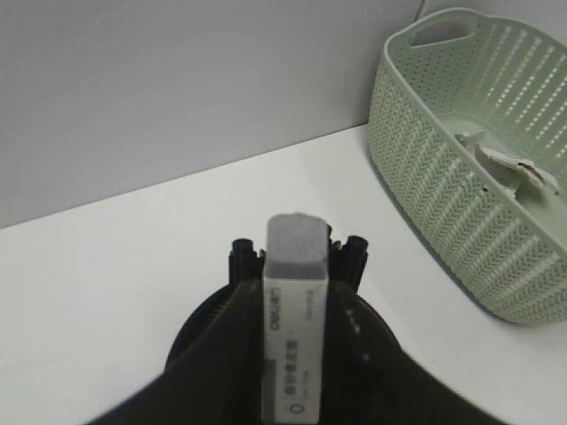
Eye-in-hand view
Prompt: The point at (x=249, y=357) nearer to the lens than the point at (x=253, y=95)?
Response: Yes

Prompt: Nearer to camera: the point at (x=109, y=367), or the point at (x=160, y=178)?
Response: point at (x=109, y=367)

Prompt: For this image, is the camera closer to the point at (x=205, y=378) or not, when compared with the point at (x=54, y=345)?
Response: Yes

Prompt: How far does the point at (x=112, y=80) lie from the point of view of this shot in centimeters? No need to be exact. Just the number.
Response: 32

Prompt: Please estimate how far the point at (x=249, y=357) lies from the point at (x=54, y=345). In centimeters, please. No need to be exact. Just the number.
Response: 27

